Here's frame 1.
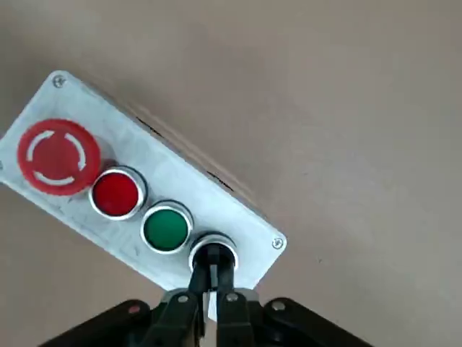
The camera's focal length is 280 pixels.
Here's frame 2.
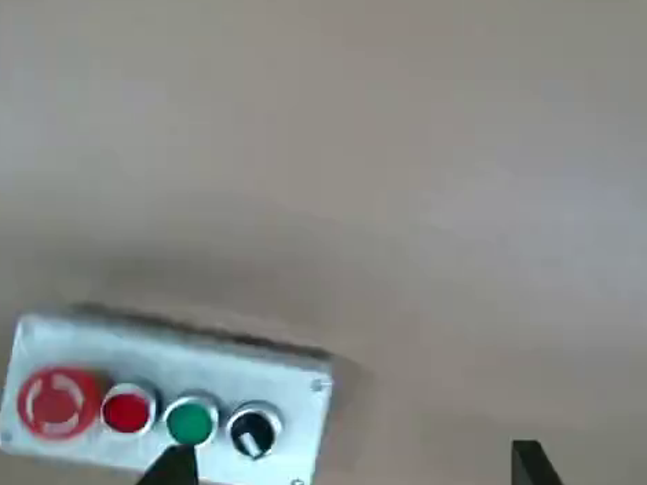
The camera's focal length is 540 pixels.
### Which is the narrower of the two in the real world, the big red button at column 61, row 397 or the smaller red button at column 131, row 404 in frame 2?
The smaller red button

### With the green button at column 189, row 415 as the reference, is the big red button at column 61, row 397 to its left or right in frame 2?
Left

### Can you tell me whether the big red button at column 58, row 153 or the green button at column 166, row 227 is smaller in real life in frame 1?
The green button

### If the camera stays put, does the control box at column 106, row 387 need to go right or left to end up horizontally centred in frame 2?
Right

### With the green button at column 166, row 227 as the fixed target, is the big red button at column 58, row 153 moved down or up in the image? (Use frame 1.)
Down

